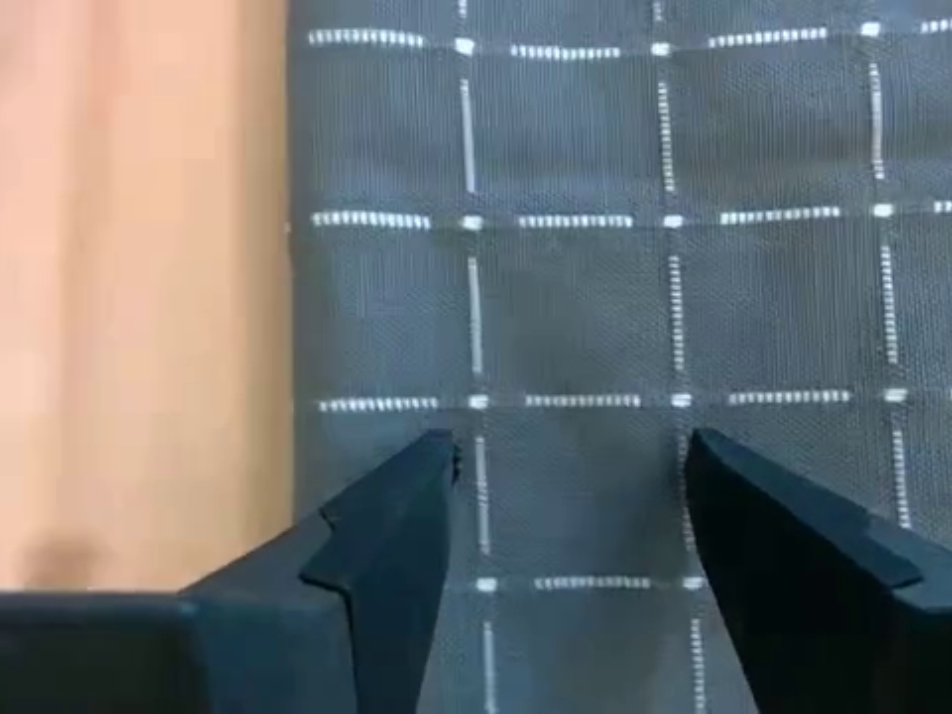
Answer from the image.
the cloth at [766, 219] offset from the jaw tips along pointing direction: 1.8 cm
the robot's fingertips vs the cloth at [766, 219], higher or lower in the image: lower
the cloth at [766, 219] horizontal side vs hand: right
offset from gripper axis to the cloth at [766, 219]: 3.0 cm to the right and 3.9 cm up
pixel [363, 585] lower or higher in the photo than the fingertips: lower
